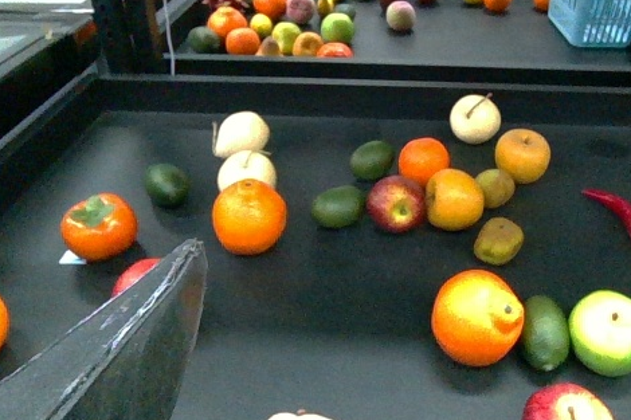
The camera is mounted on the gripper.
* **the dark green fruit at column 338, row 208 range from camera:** 73 cm
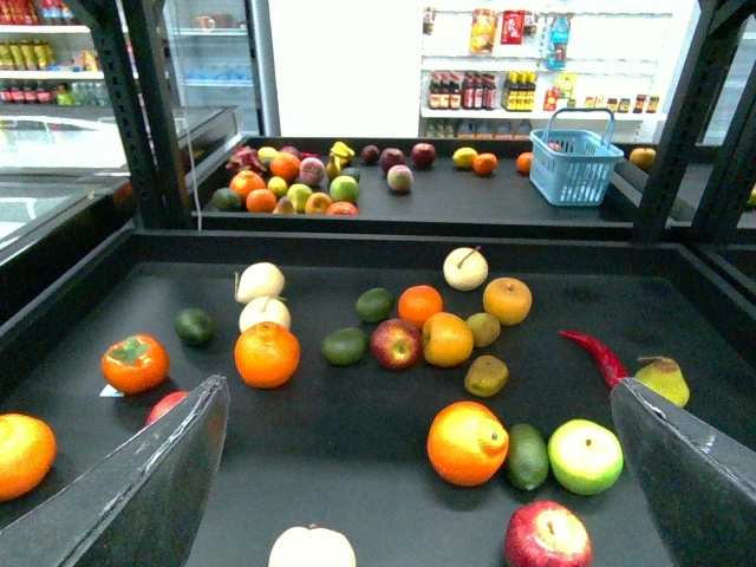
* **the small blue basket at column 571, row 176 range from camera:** 134 cm
